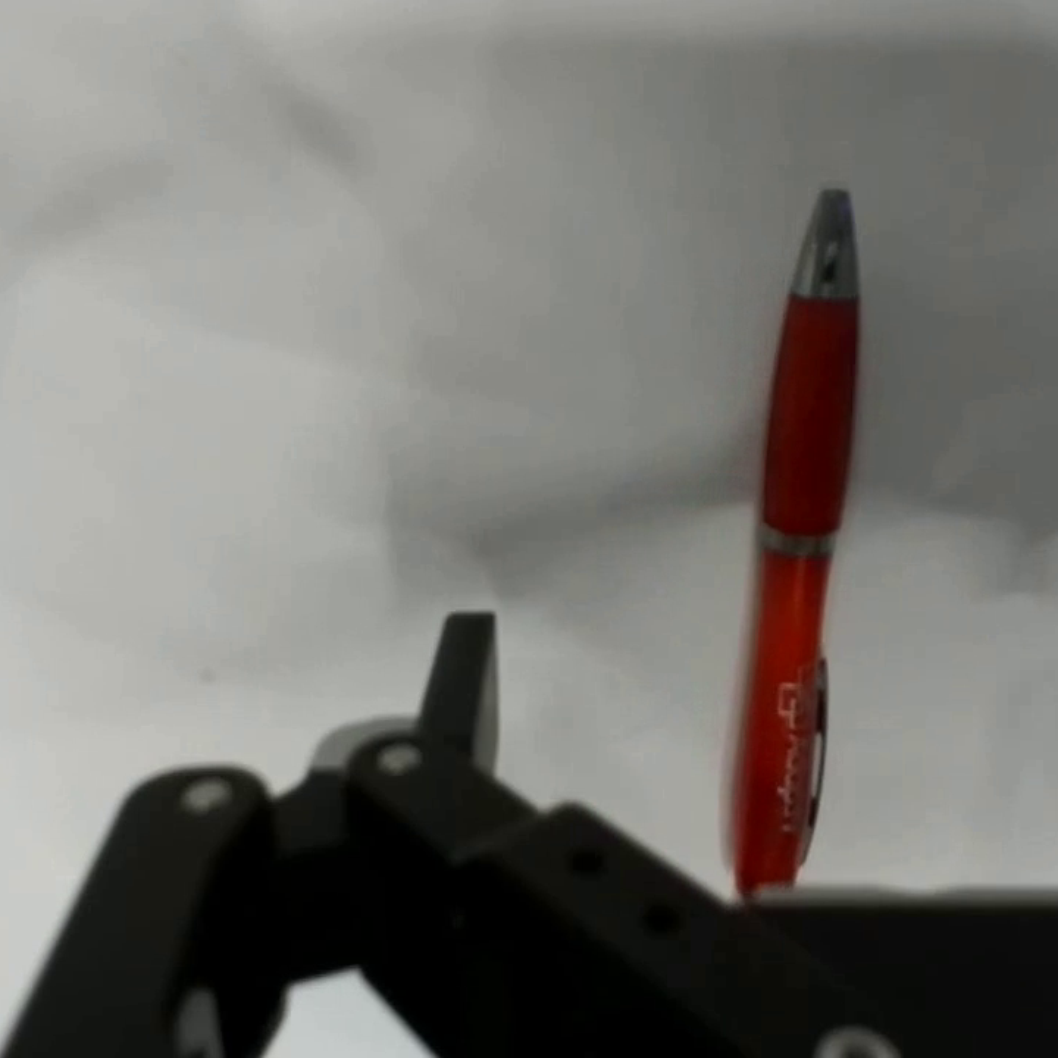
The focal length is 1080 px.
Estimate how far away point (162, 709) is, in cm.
19.8
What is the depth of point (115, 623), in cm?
19.1
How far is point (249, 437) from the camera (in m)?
0.178
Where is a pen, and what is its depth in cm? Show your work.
Position in the image: (808, 428)
Edges: (758, 539), (831, 545)
Span in pixels = √((831 − 758)² + (545 − 539)²) = 73 px
Actual span ≈ 1.2 cm
Depth = focal length × actual span / span in pixels = 1080 × 1.2 / 73 = 17.8 cm
